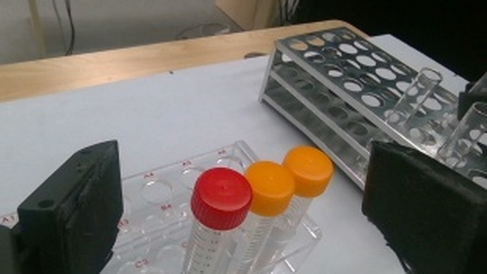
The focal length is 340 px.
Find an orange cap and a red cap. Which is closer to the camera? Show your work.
Orange cap: at (309, 163), depth ≈ 14.1 cm
Red cap: at (221, 201), depth ≈ 11.5 cm
Comparison: 11.5 < 14.1
Closer: red cap
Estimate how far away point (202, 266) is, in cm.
14.4
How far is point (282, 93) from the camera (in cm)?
35.2
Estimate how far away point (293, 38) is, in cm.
33.5
